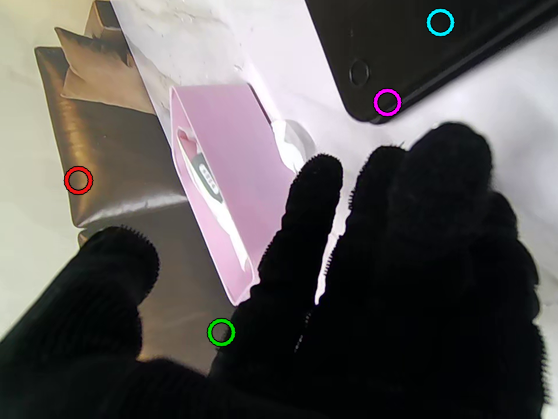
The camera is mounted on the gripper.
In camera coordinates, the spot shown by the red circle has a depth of 55.6 centimeters.
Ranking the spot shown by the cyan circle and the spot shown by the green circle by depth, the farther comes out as the spot shown by the green circle.
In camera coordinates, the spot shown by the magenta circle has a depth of 12.6 centimeters.
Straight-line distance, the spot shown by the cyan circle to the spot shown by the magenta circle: 3.3 centimeters.
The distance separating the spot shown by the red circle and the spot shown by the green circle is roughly 34.4 centimeters.
